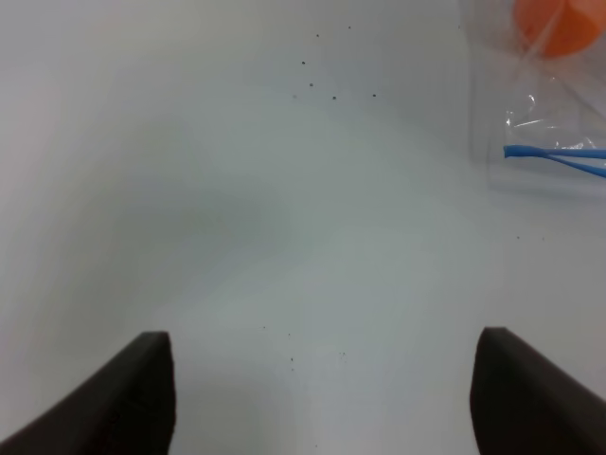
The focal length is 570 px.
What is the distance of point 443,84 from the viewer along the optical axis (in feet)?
1.540

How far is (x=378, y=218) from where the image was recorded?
0.426m

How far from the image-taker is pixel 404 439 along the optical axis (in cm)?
37.6

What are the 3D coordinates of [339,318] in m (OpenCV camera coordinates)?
(0.026, 0.066, 0.400)

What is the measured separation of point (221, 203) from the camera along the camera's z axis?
16.76 inches

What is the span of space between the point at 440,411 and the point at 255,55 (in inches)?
12.02

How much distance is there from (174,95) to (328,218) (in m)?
0.158

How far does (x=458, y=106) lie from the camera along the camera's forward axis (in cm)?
46.3

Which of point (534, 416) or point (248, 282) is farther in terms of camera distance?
point (248, 282)

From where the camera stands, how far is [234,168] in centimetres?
43.6

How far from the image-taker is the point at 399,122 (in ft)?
1.496

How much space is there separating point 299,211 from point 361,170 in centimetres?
5.9

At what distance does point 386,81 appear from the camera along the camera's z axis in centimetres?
46.8

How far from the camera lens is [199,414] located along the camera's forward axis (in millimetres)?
375

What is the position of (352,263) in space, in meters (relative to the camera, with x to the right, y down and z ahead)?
(0.037, 0.028, 0.414)

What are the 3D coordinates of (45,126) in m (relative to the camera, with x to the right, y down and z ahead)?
(-0.195, -0.074, 0.442)

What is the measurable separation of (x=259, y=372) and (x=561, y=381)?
1.014ft

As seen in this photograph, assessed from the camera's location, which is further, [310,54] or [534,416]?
[310,54]

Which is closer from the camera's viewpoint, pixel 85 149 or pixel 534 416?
pixel 534 416

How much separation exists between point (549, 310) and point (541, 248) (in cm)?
4.5

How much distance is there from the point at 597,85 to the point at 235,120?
0.294m
